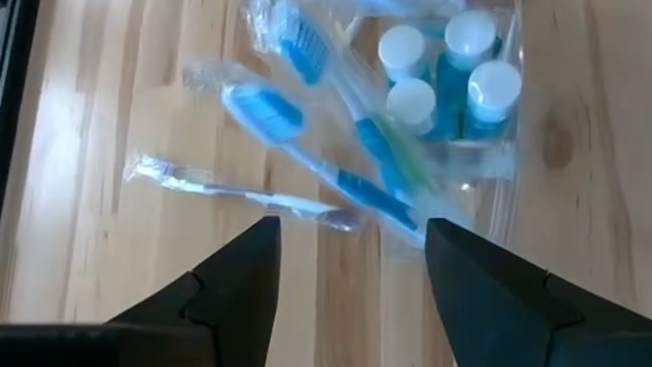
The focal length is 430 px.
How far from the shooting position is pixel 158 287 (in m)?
0.330

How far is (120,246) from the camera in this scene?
1.141ft

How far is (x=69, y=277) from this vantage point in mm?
357

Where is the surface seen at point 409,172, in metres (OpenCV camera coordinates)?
(0.040, -0.006, 0.206)

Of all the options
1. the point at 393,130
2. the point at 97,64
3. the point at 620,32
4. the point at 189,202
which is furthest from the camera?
the point at 97,64

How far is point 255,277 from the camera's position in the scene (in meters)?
0.079

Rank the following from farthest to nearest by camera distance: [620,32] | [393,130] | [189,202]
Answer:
[189,202] > [620,32] > [393,130]

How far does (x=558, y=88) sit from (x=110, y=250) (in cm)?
35.3

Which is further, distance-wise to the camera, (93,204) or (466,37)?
(93,204)

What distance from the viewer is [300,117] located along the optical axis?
149 mm

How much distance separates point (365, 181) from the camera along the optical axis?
0.195 metres

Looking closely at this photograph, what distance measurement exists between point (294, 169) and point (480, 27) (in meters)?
0.164

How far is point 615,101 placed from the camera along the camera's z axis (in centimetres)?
26.3

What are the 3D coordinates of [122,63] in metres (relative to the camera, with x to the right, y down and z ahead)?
(-0.187, -0.111, 0.384)

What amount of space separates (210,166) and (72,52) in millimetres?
206

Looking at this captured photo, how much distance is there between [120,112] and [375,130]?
278 mm

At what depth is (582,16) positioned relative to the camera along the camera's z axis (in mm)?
277

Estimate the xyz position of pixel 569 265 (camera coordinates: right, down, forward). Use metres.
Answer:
(0.141, 0.047, 0.255)

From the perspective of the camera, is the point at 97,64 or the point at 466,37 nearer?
the point at 466,37

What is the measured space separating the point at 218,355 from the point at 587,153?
269 millimetres

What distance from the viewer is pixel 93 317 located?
0.343 m

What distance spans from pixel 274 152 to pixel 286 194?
3.5 centimetres

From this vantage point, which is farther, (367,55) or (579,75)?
(367,55)
